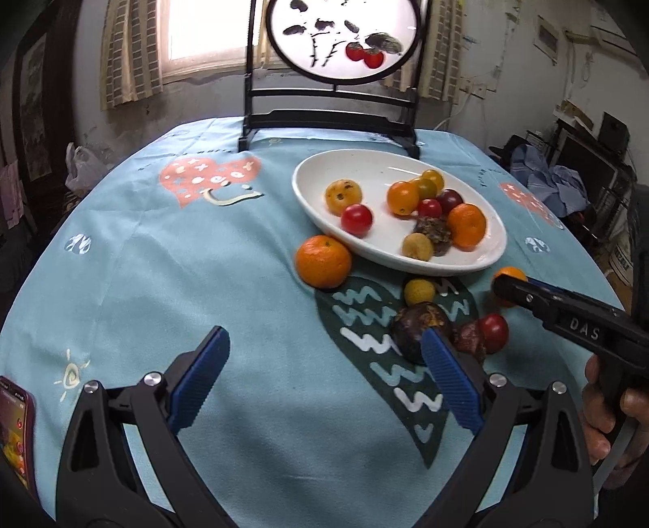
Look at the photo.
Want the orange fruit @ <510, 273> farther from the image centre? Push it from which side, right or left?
left

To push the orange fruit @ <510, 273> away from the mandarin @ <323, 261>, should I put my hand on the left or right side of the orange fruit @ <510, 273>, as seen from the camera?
left

